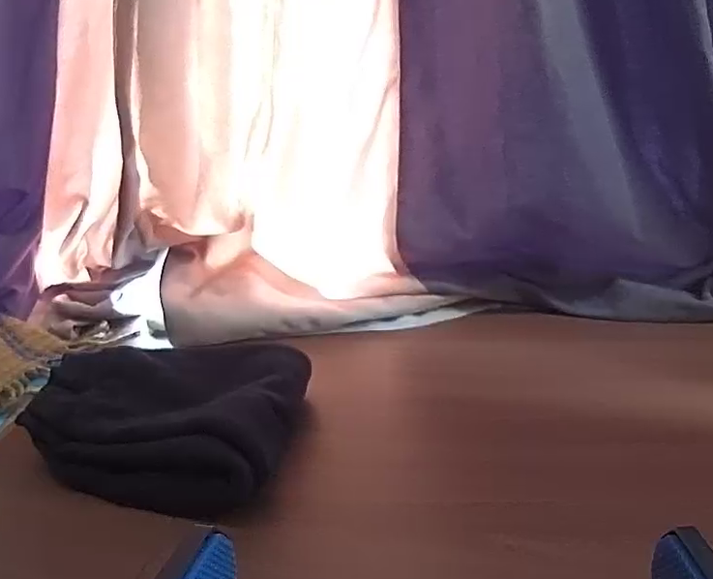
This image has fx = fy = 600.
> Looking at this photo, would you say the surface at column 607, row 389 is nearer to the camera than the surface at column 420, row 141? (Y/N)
Y
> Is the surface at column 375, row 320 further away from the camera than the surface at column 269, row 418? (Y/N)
Y
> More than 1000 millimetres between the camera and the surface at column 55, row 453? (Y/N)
N
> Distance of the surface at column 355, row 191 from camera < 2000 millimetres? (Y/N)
Y
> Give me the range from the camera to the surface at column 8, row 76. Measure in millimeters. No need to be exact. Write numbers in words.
six hundred ninety-four millimetres
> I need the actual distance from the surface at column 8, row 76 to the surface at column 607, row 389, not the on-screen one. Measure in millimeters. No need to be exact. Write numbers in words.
eight hundred fifty-six millimetres
